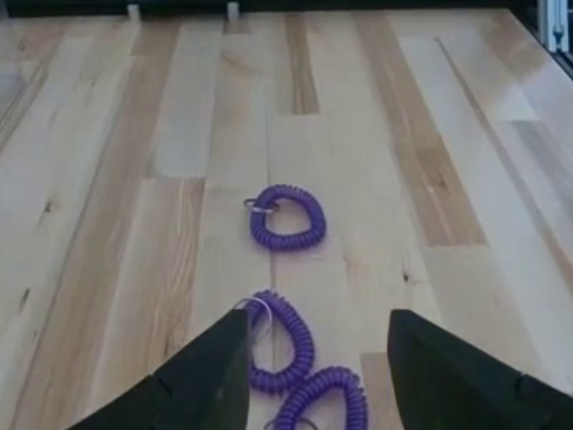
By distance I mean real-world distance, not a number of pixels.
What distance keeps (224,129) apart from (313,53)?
154 millimetres

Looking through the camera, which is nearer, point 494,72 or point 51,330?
point 51,330

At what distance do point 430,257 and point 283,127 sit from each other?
0.543 feet

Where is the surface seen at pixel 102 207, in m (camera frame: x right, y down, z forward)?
(-0.122, -0.005, 0.338)

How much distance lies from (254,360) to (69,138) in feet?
0.81

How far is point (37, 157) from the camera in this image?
0.38m

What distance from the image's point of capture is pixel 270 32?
542mm

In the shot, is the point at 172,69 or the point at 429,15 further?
the point at 429,15

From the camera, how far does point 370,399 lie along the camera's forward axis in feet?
0.78

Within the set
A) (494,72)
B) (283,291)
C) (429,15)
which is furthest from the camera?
(429,15)

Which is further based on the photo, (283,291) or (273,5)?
(273,5)

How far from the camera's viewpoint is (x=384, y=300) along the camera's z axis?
0.920 feet

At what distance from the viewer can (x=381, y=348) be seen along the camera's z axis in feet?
0.84

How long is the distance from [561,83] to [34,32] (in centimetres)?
52.0

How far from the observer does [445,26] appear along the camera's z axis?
555mm

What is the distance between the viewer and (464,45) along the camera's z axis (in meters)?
0.52

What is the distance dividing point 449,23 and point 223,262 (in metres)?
0.41

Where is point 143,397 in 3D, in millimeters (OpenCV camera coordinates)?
(-19, 24, 66)

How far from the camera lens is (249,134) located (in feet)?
1.32

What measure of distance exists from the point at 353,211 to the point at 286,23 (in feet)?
1.00

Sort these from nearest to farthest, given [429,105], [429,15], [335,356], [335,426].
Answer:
[335,426] → [335,356] → [429,105] → [429,15]

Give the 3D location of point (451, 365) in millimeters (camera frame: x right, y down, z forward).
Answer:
(25, 23, 77)

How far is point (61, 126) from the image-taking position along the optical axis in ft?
1.34
